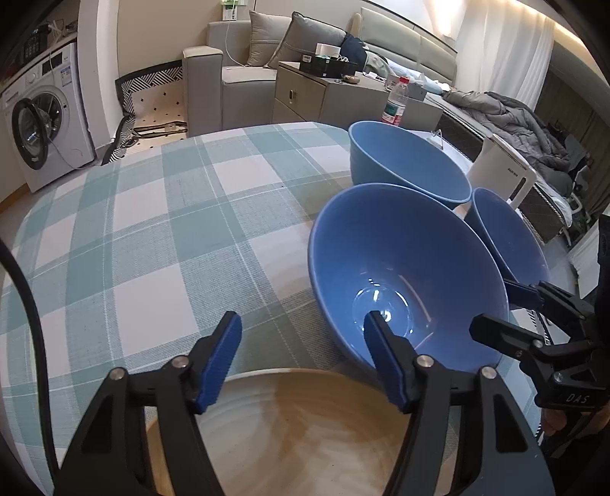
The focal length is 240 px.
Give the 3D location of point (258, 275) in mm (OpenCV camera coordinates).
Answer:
(-41, 20, 211)

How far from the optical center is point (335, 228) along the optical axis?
0.164m

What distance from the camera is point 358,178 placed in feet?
0.799

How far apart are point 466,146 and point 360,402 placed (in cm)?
161.6

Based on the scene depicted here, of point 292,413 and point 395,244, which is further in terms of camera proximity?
point 395,244

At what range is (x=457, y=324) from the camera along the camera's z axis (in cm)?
16.6

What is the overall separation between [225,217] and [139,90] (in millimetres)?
1867

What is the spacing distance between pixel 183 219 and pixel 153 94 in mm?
1844

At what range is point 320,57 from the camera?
22.58 inches

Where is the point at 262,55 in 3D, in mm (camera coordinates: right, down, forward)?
(-278, -1346, 1143)

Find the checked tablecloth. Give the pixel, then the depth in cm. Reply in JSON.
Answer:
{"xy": [153, 228], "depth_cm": 21.9}

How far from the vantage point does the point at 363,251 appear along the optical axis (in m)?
0.196

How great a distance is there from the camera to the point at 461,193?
23.4 centimetres

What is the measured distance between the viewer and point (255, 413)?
4.77 inches

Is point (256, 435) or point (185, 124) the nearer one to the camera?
point (256, 435)

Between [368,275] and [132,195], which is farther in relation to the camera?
[132,195]

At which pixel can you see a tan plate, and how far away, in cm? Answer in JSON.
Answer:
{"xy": [305, 420], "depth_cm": 12.7}

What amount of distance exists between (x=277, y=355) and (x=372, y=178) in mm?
184

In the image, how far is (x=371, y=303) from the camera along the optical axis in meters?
0.193
